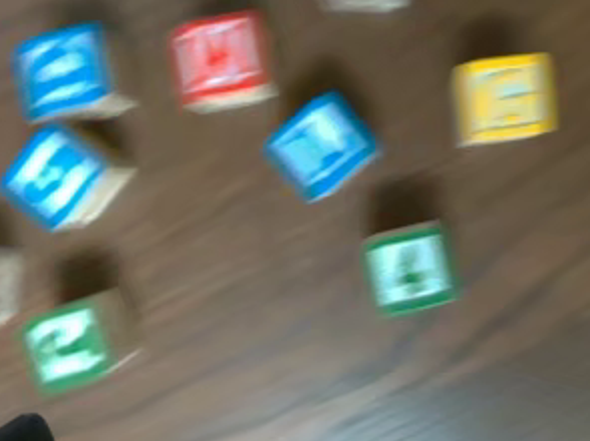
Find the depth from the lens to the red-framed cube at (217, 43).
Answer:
10.0 in
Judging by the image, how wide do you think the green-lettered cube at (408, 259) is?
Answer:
1.3 in
